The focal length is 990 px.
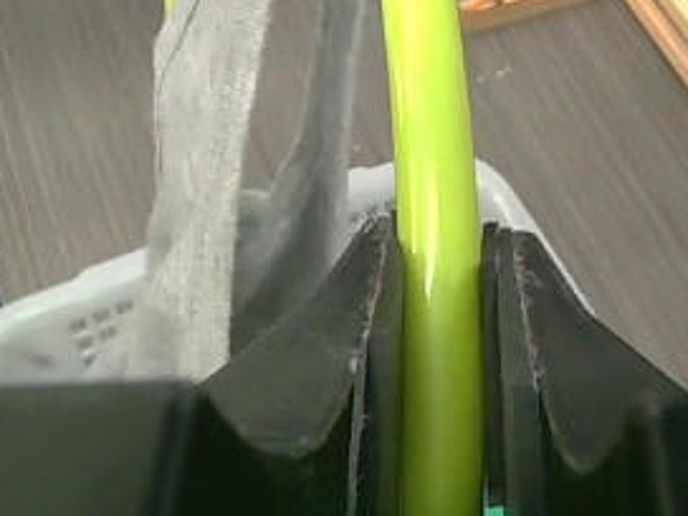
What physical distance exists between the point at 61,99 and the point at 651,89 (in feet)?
1.262

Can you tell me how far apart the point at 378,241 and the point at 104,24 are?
569 mm

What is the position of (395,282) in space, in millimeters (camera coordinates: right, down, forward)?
(6, 3, 118)

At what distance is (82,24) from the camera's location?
65.6cm

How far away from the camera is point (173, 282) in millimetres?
210

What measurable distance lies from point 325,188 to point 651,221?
43.9cm

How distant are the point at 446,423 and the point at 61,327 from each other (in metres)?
0.367

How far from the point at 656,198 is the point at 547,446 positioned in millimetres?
580

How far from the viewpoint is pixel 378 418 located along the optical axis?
0.279 feet

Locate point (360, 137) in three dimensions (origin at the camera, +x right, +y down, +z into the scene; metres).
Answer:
(0.011, -0.076, 0.625)

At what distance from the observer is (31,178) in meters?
0.602

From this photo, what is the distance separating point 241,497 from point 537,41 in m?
0.662

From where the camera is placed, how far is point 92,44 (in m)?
0.648

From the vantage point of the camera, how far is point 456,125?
0.131 meters

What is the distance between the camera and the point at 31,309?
448mm

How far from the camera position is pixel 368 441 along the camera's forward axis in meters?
0.077

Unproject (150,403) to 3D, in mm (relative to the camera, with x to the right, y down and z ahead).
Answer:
(-7, 5, 37)

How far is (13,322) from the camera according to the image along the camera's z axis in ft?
1.461
